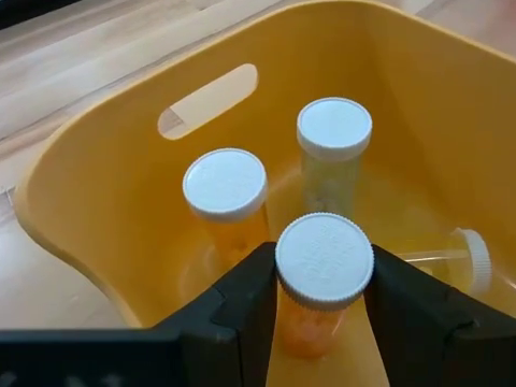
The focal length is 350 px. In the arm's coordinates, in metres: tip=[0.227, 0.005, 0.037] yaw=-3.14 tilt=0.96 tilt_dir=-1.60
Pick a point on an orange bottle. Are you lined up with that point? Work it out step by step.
Orange bottle: at (317, 281)
Going straight down, the gripper lands at: (321, 257)
Offset right in the image: about -0.004 m
Offset up in the image: about -0.015 m
Image right, in the arm's axes = (cos(yaw), sin(yaw)) = (cos(-3.14), sin(-3.14)) = (-1.000, -0.002)
Image up, in the arm's axes = (-sin(yaw), cos(yaw)) = (0.002, -1.000)
Move = offset right * image right + offset up * image up = -0.004 * (-1.000, -0.002) + (-0.015) * (0.002, -1.000) = (0.004, 0.015) m
Goal = tip + move = (0.227, 0.005) + (0.004, 0.015) = (0.231, 0.020) m
Length of the move = sqrt(0.004^2 + 0.015^2) = 0.016 m
Lined up (within 0.02 m)? 0.016 < 0.02, so yes
